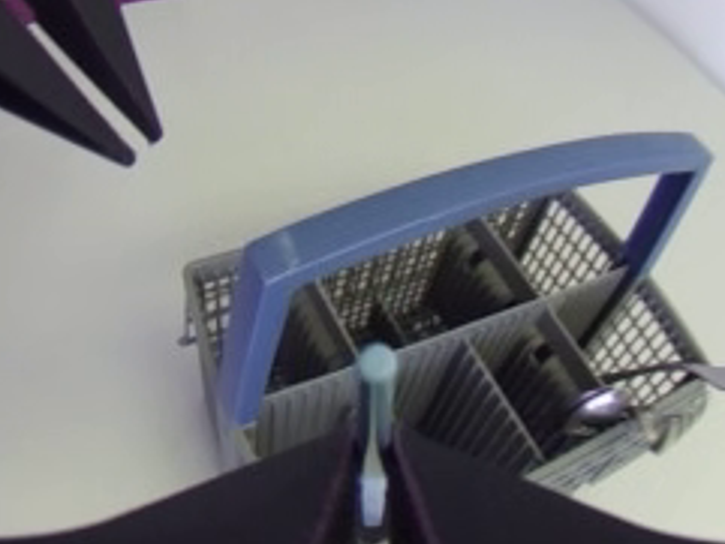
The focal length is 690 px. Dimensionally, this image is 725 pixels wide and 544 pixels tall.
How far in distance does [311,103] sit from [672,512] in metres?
0.427

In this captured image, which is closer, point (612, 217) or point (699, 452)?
point (699, 452)

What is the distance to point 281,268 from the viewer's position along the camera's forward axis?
19.4 centimetres

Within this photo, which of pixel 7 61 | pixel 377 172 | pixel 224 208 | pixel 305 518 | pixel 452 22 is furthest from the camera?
pixel 452 22

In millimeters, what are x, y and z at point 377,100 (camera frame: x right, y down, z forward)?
(13, -151, 591)

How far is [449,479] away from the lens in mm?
76

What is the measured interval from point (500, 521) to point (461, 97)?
587 millimetres

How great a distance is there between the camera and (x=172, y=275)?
0.440 meters

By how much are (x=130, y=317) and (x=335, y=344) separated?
0.171 meters

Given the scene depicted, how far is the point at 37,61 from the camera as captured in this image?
0.203 meters

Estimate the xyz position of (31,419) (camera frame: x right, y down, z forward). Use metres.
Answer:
(-0.193, 0.086, 0.360)

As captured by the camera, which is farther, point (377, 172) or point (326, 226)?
point (377, 172)

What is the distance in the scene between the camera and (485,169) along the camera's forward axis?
21.9cm

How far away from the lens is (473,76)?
2.098 feet

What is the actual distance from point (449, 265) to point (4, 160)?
0.355m

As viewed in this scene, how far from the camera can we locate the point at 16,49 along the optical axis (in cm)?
19.7

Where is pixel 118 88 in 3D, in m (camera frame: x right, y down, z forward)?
(-0.087, -0.065, 0.228)

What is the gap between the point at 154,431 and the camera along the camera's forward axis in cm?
37.1

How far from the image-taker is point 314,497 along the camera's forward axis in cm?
7.1

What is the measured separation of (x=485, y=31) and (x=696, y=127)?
0.251 metres

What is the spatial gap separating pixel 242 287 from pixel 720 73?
0.756 meters

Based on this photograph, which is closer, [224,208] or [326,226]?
[326,226]

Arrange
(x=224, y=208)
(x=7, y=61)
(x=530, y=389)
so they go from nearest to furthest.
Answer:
1. (x=7, y=61)
2. (x=530, y=389)
3. (x=224, y=208)
